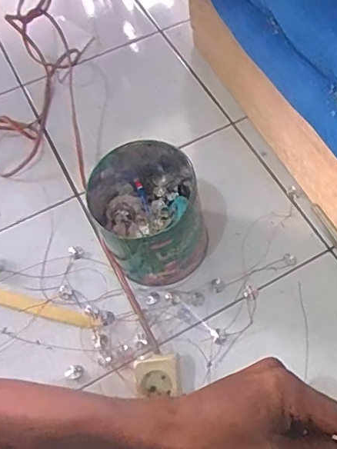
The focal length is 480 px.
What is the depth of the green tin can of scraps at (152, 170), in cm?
70.4
